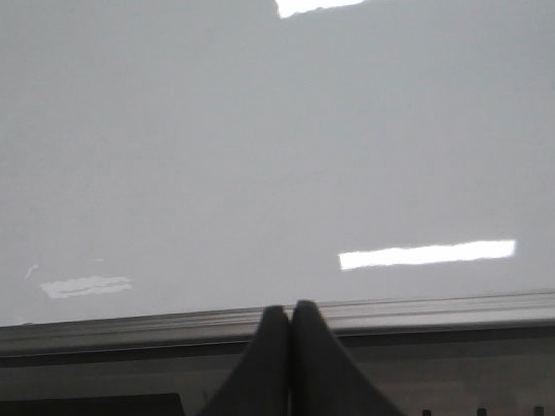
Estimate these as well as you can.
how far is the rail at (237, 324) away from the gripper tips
The fingertips are 21.6 cm from the rail at (237, 324).
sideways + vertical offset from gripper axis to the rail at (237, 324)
The in-plane displacement from the gripper axis to the rail at (237, 324) amounts to 3.4 cm left and 11.6 cm down.
